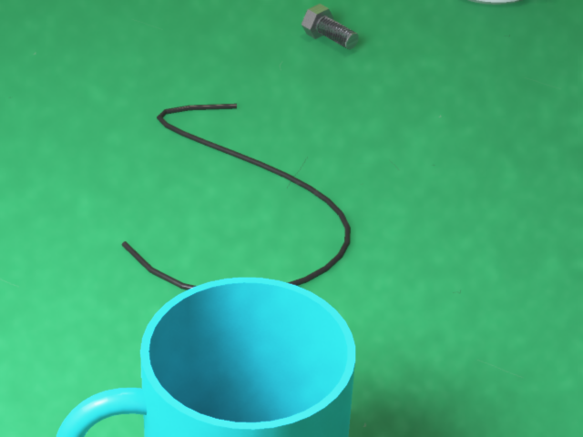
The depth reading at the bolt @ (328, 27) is 89.9 cm.
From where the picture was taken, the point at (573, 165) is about 81.6 cm away.
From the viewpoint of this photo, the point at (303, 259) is 74.3 cm away.
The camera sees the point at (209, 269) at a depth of 73.4 cm.
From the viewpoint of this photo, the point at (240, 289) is 57.3 cm away.
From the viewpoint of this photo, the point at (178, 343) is 57.5 cm away.
